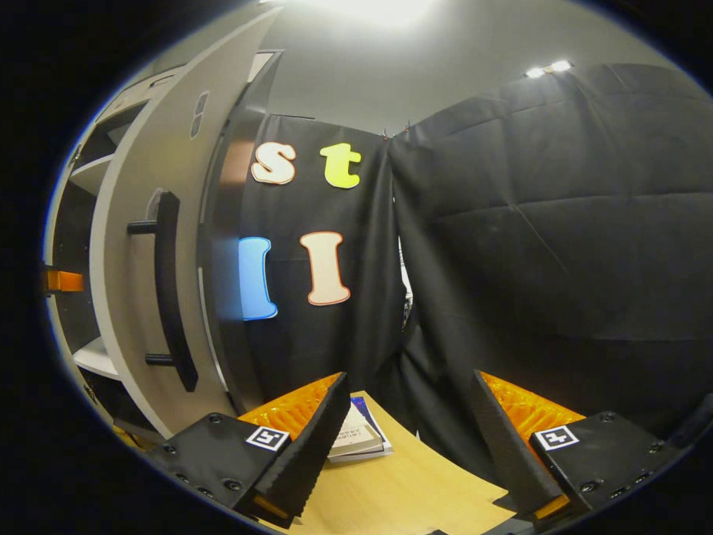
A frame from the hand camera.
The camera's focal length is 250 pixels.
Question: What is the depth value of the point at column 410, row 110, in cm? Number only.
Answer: 114.0

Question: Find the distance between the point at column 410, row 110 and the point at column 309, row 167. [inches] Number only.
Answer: 29.3

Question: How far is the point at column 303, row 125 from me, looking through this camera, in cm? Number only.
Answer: 98.7

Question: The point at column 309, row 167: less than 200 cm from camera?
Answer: Yes.

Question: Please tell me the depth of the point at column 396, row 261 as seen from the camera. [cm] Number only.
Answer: 106.1

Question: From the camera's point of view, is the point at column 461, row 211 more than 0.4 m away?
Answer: Yes.

